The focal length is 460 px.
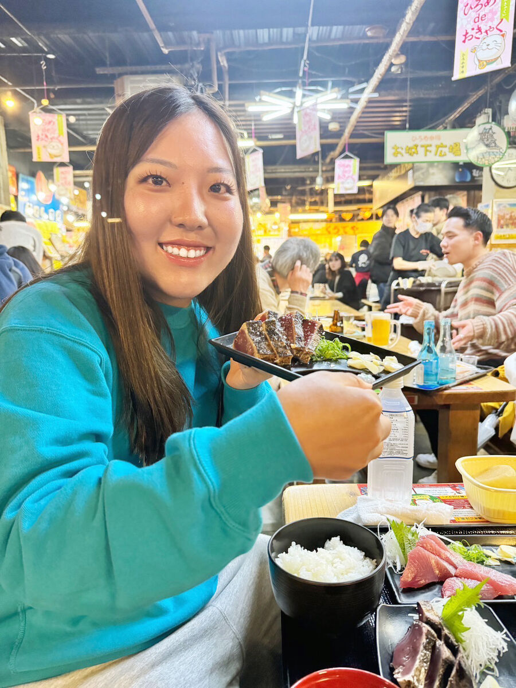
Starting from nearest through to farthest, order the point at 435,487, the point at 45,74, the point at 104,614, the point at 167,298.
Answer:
1. the point at 104,614
2. the point at 167,298
3. the point at 435,487
4. the point at 45,74

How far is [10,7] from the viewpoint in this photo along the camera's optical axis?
19.2 feet

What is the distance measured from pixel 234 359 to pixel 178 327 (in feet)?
0.62

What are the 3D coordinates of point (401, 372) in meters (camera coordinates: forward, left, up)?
(1.21, -0.37, -0.08)

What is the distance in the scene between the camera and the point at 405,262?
7.28 metres

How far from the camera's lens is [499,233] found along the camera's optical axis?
8523mm

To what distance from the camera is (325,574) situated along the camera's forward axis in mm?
857

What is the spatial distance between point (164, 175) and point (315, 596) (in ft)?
2.84

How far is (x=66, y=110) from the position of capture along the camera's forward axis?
9.95m

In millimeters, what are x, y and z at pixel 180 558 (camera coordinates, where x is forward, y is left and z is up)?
(616, 103, -285)

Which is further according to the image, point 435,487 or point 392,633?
point 435,487

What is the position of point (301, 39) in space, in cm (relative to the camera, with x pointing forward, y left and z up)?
(711, -67, 468)

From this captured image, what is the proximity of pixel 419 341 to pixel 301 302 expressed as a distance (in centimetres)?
173

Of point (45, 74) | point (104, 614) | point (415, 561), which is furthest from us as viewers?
point (45, 74)

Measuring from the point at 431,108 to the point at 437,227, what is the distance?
11.4ft

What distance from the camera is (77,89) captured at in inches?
342

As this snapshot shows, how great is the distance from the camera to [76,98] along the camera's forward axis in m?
8.89

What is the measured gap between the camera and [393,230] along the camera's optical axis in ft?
26.8

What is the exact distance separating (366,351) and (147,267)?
100 centimetres

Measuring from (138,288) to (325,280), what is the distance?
9502mm

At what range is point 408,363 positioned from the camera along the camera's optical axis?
150cm

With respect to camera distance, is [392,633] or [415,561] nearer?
[392,633]

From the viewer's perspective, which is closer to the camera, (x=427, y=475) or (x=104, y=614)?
(x=104, y=614)
